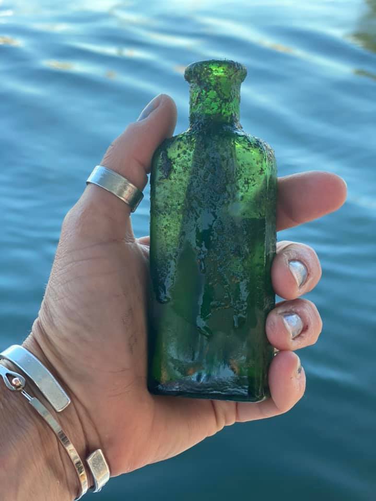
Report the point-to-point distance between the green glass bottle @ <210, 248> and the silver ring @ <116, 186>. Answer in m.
0.047 m
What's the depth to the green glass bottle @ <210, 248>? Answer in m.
0.322 m
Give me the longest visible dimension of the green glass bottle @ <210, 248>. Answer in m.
0.121 m
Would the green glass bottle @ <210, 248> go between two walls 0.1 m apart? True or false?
True
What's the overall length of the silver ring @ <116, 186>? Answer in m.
0.022 m
